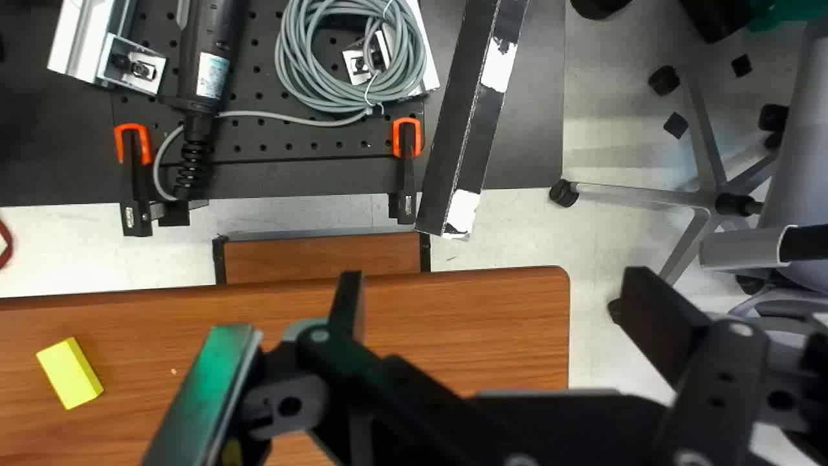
How do the yellow rectangular block and the wheeled chair compare, which is closer to the camera?
Answer:
yellow rectangular block
How long is the yellow rectangular block at its longest point, in inches? Digits only.
Answer:
2.4
Tell me the distance from the viewpoint to the worktop. Answer in inches. Digits only.
Answer:
19.6
What's the camera depth reading for the black bench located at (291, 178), in inches? Digits only.
Answer:
19.5
Quick check: how far is the black bench from the wheeled chair located at (709, 195), in inches? Digits only.
Answer:
45.2
